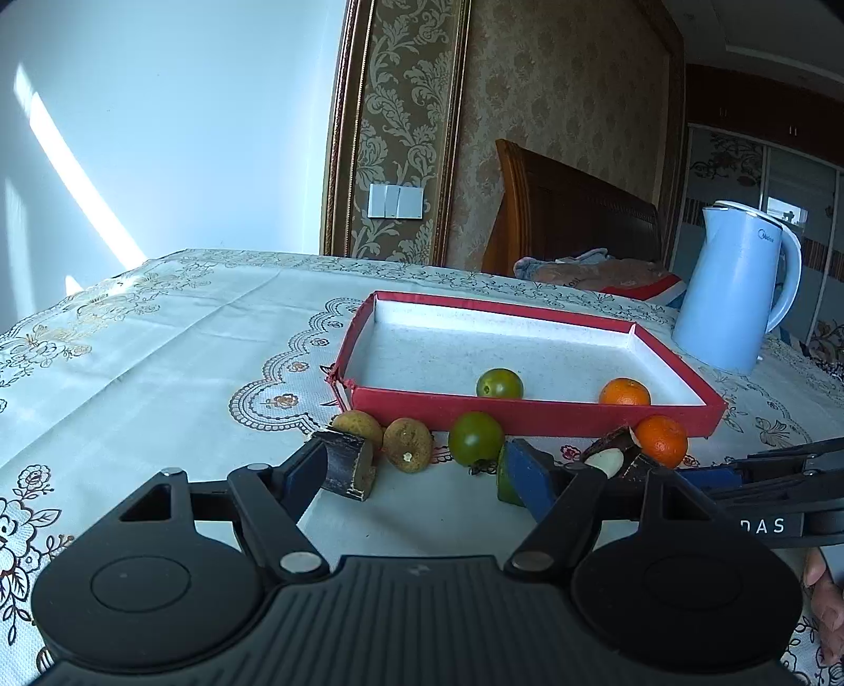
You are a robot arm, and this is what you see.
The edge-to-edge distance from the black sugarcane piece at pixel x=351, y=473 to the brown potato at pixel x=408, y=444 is 1.7 centimetres.
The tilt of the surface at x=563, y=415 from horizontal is 80°.
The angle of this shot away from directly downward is 66°.
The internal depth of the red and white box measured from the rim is 3.2 centimetres.
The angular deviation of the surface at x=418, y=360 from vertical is 88°.
